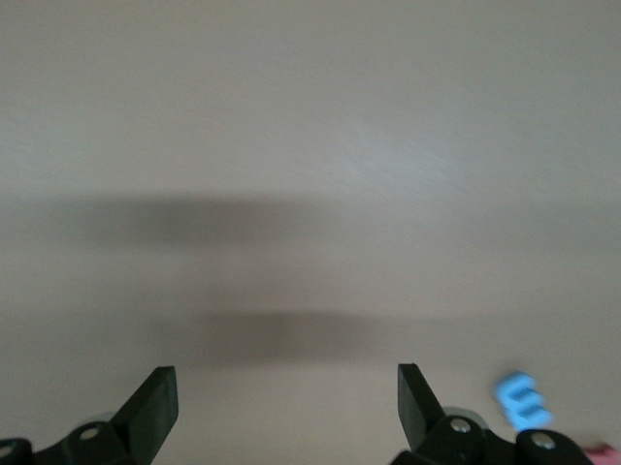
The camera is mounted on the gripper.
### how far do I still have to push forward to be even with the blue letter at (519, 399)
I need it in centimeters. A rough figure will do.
8 centimetres

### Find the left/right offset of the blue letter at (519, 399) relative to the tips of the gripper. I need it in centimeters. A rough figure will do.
15 centimetres to the right

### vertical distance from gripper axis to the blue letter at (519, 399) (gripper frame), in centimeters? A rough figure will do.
6 centimetres down

